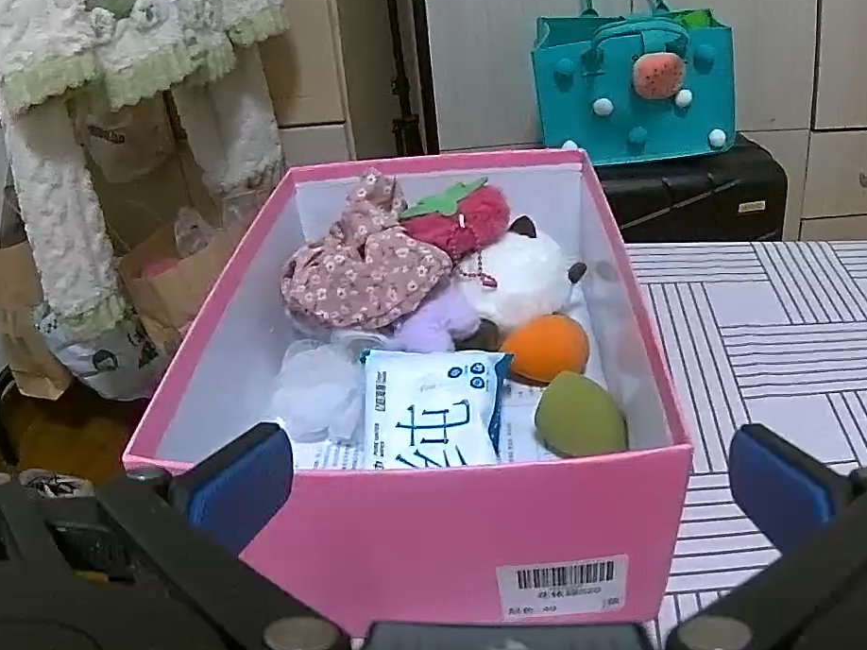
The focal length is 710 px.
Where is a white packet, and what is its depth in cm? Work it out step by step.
Pixel: (431, 412)
Endpoints: (363, 409), (497, 411)
Apparent size = √((497 - 363)² + (411 - 409)²) = 134 px
Physical size ≈ 6.8 cm
Depth = focal length × physical size / apparent size = 710 × 6.8 / 134 = 36.0 cm
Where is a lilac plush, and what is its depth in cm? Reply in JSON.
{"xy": [431, 327], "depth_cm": 39.7}
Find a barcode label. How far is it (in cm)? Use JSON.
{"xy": [572, 577], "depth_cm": 24.9}
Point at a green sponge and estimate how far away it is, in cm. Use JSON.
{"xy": [579, 417], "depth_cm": 35.7}
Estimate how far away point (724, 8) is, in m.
1.10
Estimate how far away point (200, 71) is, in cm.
96.7
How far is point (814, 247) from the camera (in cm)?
55.3
